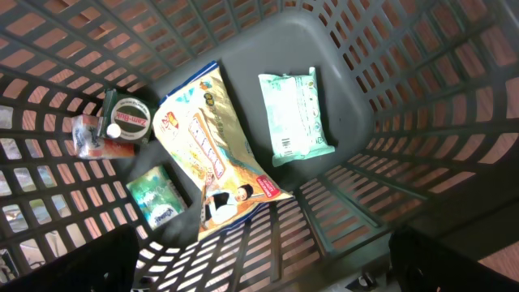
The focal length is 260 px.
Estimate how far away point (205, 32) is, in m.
0.334
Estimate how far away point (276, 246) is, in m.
0.218
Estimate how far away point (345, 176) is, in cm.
30.0
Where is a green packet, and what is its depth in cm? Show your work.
Location: (300, 144)
Endpoints: (290, 76), (304, 159)
Size in pixels = sqrt((304 - 290)**2 + (159 - 76)**2) = 84 px
Physical size ~ 11.2 cm
Depth = focal length * physical size / size in pixels = 260 * 11.2 / 84 = 34.7 cm
